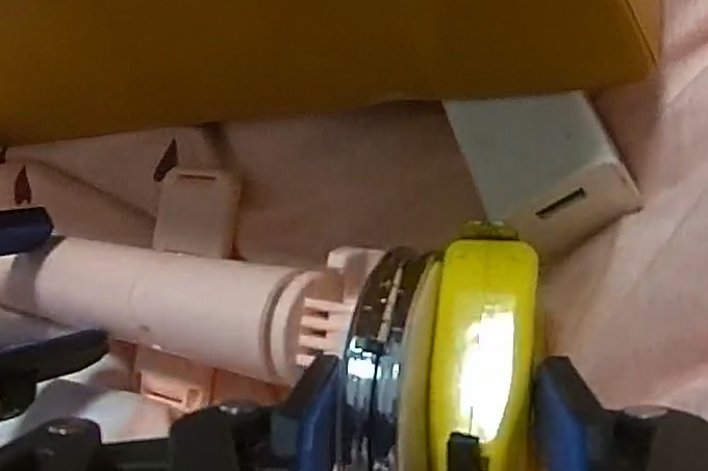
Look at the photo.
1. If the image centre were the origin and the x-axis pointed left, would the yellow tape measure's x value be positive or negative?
Negative.
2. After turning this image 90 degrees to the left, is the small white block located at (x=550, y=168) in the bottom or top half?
Top.
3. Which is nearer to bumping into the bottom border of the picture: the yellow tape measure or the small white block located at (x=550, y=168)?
The yellow tape measure.
